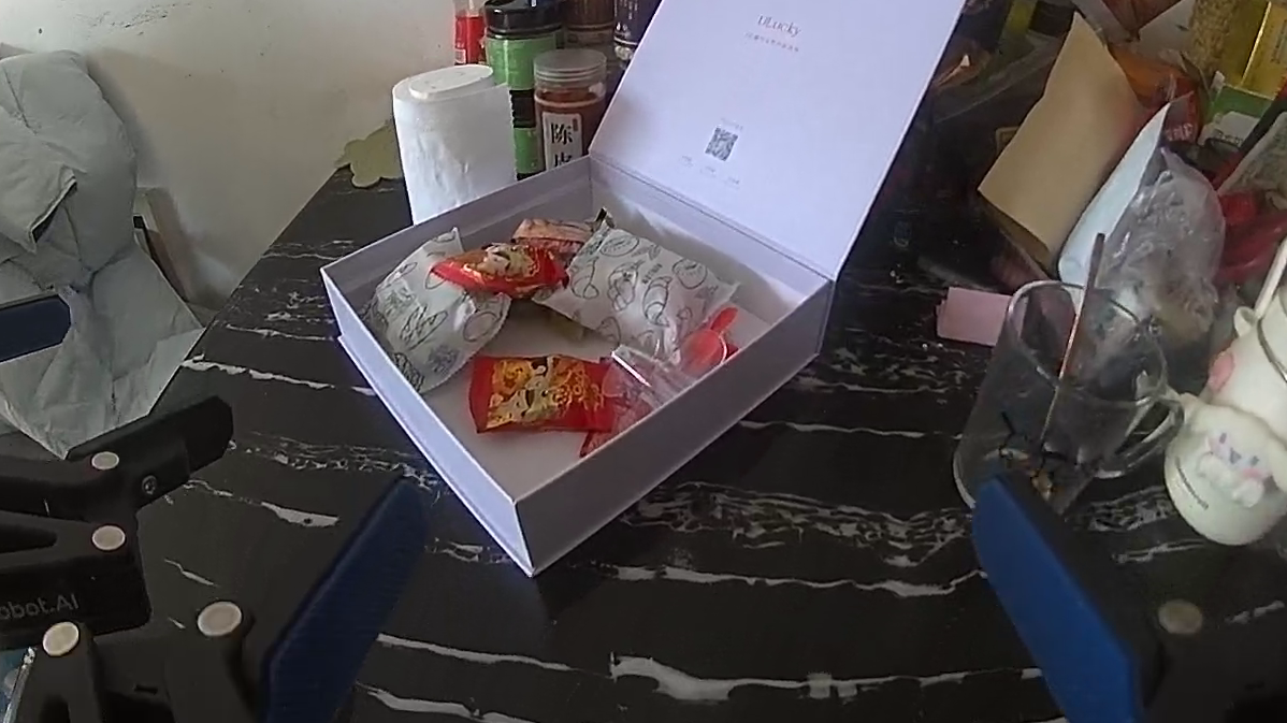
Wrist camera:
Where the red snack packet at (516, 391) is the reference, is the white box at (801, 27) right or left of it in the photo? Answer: right
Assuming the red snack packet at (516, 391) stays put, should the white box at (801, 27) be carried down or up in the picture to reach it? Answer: down
